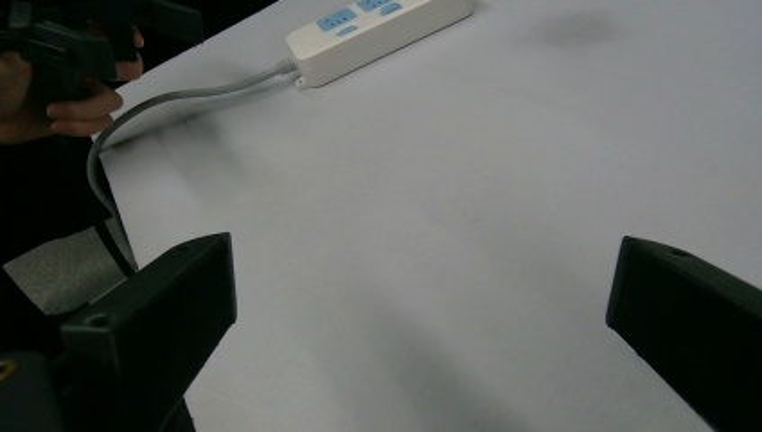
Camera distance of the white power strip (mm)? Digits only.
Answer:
321
